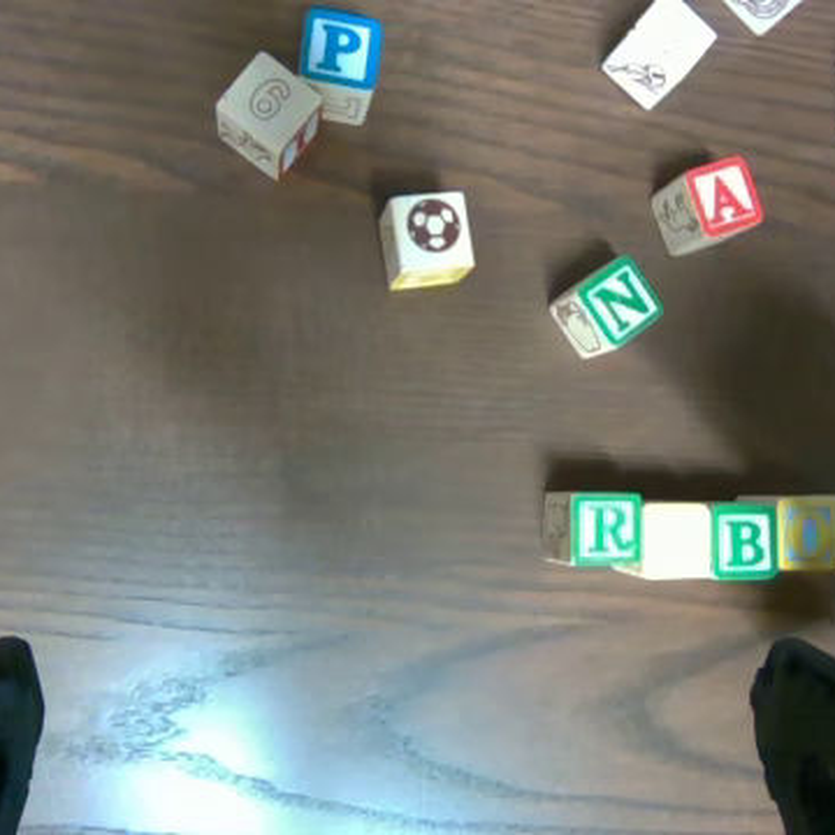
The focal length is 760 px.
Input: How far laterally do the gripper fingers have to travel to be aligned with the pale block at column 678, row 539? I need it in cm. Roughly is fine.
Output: 12 cm right
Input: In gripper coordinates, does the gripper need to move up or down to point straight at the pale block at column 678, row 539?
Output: down
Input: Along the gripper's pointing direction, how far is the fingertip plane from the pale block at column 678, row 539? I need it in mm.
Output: about 179 mm
